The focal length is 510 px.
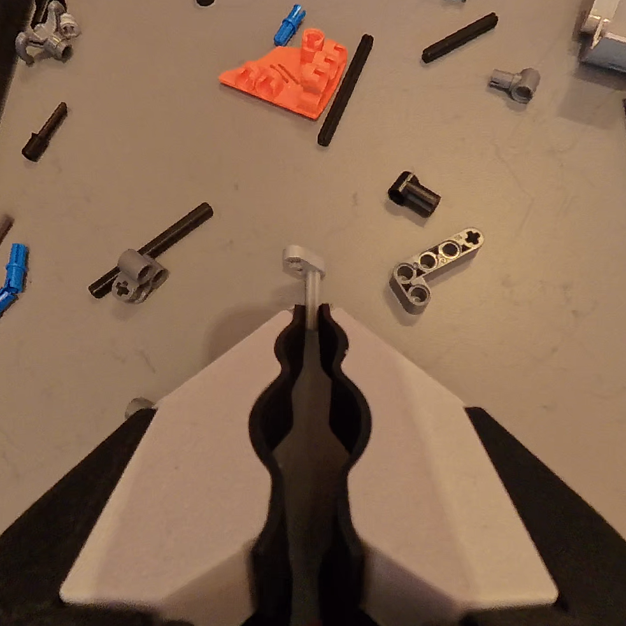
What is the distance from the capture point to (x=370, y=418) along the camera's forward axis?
91mm

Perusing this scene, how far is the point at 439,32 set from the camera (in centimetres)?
20.0

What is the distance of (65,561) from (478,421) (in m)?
0.07

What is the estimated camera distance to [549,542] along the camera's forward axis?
0.222 ft

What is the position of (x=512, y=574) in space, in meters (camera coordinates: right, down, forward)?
(0.026, 0.034, 0.063)

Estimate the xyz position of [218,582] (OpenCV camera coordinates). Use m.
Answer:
(-0.012, 0.035, 0.063)

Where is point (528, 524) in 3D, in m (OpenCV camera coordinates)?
(0.031, 0.031, 0.070)

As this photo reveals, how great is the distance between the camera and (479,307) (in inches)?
6.35

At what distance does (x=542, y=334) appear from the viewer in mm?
158

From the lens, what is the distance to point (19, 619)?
57 millimetres

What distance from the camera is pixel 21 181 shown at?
0.593ft

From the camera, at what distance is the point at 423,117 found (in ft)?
0.61

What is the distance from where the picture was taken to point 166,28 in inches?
8.00
